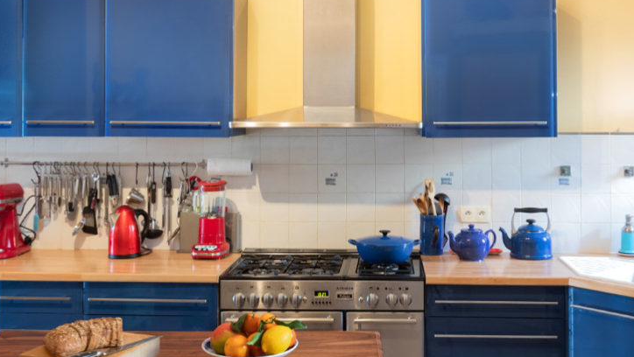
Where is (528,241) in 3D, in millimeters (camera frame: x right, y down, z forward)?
(1022, 302, 3556)

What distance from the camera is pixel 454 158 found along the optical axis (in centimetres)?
382

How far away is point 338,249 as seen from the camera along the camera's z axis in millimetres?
3878

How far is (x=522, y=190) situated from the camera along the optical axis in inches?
149

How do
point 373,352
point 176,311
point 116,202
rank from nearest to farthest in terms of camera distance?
point 373,352, point 176,311, point 116,202

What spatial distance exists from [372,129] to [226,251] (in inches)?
38.2

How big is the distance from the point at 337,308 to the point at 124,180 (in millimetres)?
1431

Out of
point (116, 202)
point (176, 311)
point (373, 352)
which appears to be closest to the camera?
point (373, 352)

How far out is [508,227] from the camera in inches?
150

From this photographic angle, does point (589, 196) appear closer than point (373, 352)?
No

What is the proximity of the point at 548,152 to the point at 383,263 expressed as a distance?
3.57 feet

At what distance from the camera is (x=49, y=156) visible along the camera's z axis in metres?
4.01

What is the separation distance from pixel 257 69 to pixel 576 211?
180 centimetres

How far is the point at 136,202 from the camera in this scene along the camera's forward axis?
3924mm

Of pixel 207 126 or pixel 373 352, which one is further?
pixel 207 126

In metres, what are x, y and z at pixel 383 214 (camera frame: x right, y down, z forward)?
(0.35, 0.19, 3.86)

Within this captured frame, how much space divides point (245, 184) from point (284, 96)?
19.6 inches

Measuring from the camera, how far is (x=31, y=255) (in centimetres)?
384

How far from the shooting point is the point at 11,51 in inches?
143

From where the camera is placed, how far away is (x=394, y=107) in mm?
3865

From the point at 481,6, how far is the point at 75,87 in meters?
1.95

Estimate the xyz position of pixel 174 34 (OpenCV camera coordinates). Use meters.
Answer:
(-0.67, -0.68, 3.56)
